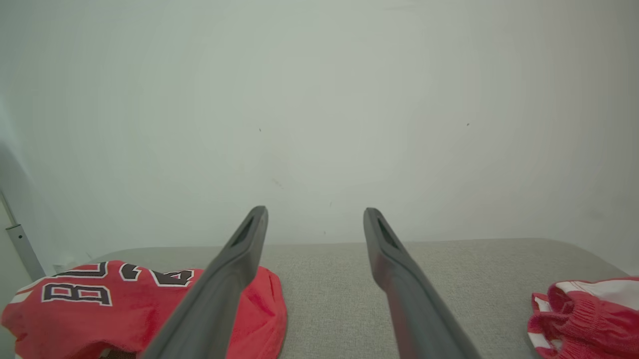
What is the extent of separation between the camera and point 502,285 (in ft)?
0.987

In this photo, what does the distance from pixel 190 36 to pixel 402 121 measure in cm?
60.5

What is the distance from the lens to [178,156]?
751 mm

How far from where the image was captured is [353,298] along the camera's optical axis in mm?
304

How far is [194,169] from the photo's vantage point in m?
0.752

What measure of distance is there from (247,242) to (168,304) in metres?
0.244

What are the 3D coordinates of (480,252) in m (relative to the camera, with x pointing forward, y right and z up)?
(0.388, 0.262, -0.116)

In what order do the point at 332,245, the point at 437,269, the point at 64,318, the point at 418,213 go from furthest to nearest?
1. the point at 418,213
2. the point at 332,245
3. the point at 437,269
4. the point at 64,318

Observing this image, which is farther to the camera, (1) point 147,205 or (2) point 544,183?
(1) point 147,205

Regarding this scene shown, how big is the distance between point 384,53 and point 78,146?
1015 mm

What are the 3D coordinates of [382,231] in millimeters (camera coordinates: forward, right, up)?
(95, 25, -20)

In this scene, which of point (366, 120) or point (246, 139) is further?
point (246, 139)

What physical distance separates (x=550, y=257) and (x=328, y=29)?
0.628 metres

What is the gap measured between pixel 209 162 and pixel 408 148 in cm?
56.7

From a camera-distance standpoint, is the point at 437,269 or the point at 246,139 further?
the point at 246,139

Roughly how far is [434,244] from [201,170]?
25.84 inches

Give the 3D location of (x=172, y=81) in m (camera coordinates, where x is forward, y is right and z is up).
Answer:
(0.693, -0.411, 0.280)

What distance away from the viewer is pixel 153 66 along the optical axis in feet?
2.270

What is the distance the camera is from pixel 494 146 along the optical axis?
58.8 cm

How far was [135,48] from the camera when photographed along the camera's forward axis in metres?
0.687

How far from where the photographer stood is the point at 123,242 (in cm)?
88.4

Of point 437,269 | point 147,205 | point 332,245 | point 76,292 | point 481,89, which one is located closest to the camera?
point 76,292

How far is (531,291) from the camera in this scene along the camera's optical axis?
28.5cm
